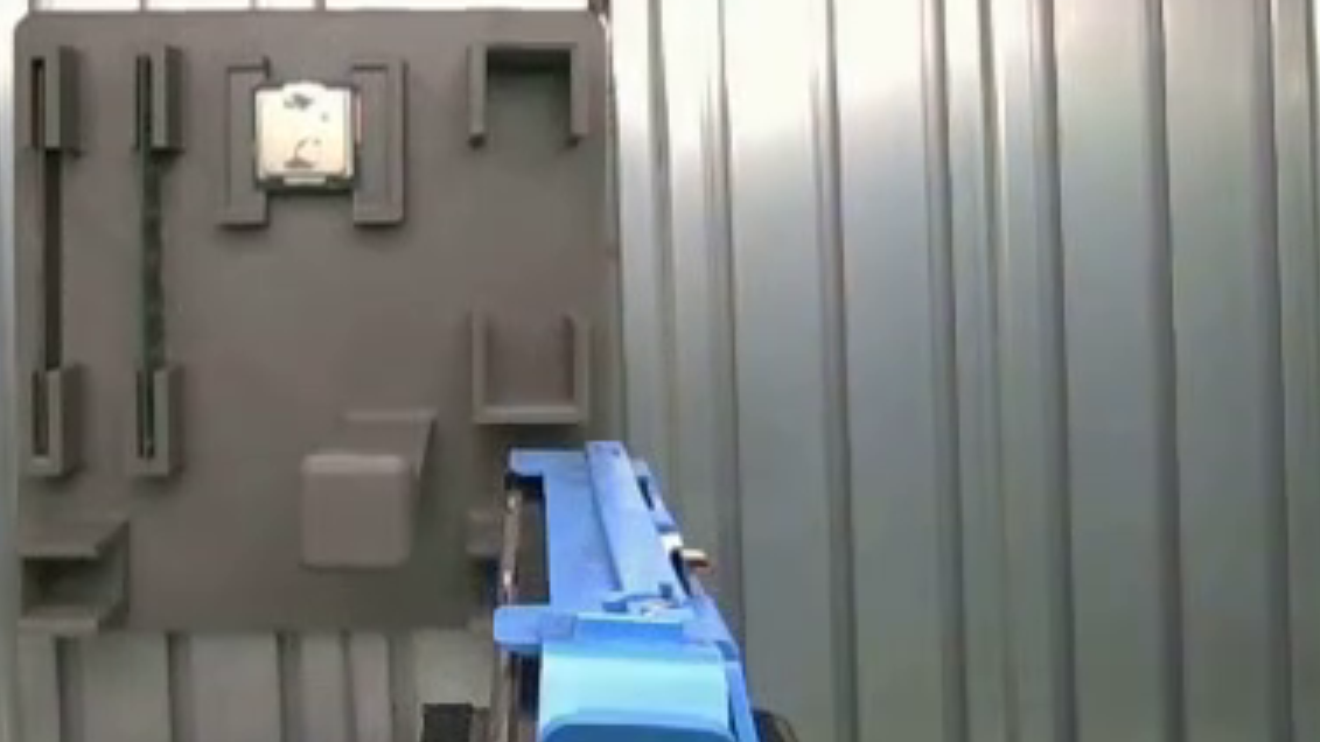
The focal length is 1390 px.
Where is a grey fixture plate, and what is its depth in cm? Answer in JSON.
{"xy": [309, 323], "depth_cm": 48.3}
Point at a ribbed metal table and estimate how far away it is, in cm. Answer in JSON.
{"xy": [1153, 358], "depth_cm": 49.8}
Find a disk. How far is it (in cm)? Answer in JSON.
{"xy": [614, 722], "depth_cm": 12.0}
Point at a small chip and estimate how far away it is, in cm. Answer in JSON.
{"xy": [302, 131], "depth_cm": 47.2}
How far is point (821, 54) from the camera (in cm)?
49.6
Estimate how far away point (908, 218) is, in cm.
49.7
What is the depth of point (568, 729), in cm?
12.0
